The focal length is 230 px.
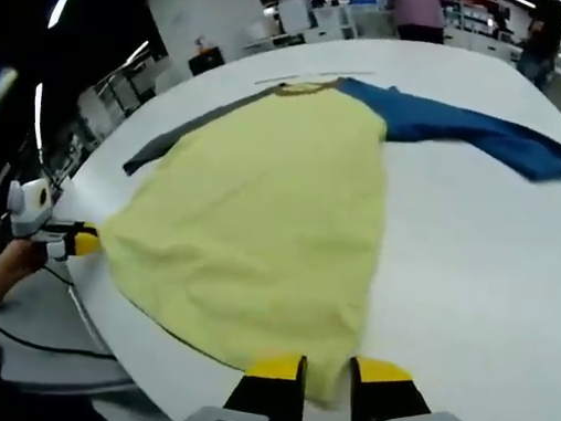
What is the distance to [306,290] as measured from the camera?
0.14 metres

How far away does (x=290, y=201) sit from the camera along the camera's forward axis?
0.19 m

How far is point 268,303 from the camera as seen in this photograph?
138mm

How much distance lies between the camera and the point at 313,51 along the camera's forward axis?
70.2cm

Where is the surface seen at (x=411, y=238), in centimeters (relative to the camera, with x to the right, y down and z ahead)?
(8.6, 1.6, 13.7)

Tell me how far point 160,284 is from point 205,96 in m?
0.60

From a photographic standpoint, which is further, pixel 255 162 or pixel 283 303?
pixel 255 162

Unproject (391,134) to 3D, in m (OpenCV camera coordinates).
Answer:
(0.111, -0.084, 0.216)

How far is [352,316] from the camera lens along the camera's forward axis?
11.4 cm

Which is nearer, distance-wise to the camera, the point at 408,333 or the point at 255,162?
the point at 408,333

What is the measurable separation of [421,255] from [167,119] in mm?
723

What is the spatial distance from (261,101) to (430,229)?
36.1 centimetres

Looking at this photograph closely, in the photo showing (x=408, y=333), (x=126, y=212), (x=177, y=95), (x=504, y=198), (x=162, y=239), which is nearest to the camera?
(x=408, y=333)

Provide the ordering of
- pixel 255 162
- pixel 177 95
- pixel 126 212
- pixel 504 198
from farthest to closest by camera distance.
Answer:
pixel 177 95 → pixel 126 212 → pixel 255 162 → pixel 504 198

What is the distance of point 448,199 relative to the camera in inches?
5.77

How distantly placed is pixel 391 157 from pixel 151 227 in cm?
26.7

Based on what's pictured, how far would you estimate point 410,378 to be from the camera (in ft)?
0.20

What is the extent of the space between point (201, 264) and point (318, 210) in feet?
0.34

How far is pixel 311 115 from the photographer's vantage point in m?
0.29

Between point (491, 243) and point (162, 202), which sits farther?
point (162, 202)

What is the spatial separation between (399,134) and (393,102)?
0.09 m

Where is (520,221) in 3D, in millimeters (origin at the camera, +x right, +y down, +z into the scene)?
(182, -2, 110)

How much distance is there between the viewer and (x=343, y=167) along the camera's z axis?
201mm
